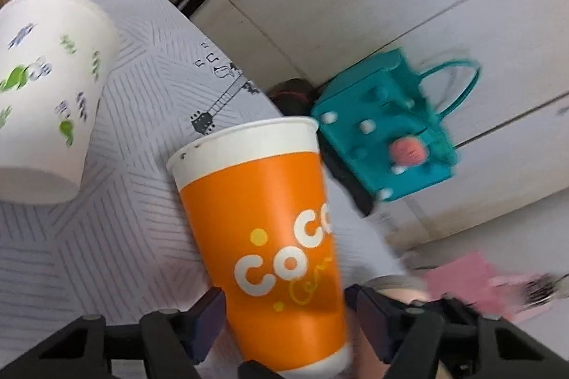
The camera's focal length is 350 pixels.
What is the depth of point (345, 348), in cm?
18.1
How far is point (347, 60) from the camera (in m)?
0.755
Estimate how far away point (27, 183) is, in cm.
10.8
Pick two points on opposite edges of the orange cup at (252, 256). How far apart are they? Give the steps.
Actual span ≈ 6.6 cm
Opposite edges: (204, 264), (334, 244)
Apparent span = √((334 - 204)² + (264 - 244)²) = 132 px
